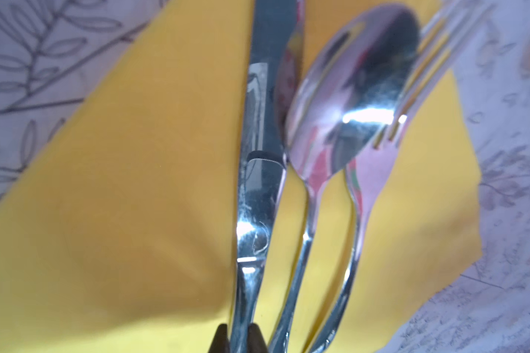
Were the knife seen at (277, 27) swapped with the fork seen at (446, 36), would the knife seen at (277, 27) move toward the right side of the frame?
(1) yes
(2) no
=> (1)
Relative to the fork seen at (446, 36), is the camera's pointing error a leftward one?
(1) yes
(2) no
=> (1)
